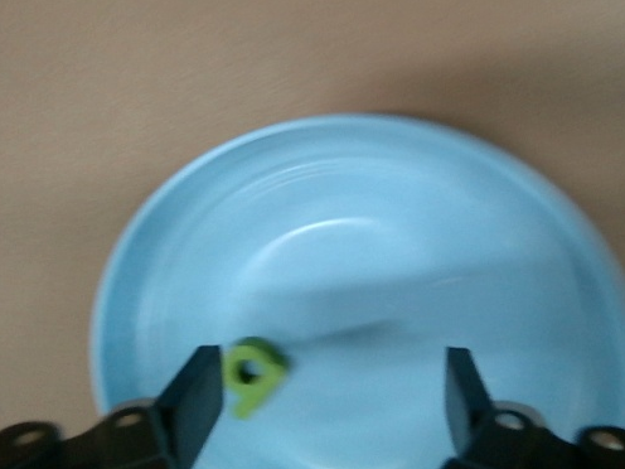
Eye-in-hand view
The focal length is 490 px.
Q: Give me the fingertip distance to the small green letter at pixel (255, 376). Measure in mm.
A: 49 millimeters
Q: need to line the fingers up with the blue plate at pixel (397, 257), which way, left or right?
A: right
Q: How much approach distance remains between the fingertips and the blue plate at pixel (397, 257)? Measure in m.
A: 0.027 meters
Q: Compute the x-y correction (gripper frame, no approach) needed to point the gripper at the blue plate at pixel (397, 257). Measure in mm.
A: right 23 millimeters and up 38 millimeters
